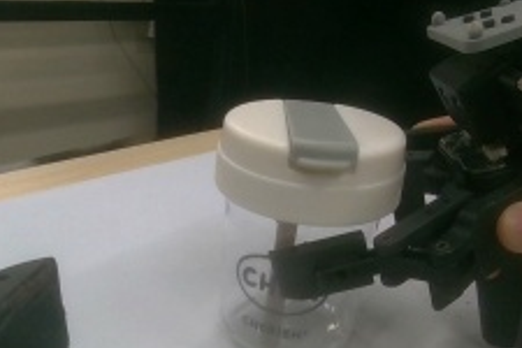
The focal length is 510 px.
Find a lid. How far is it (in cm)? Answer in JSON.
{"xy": [312, 156], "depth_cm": 18.6}
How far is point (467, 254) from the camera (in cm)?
18.2
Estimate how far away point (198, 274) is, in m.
0.318
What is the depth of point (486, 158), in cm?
20.4
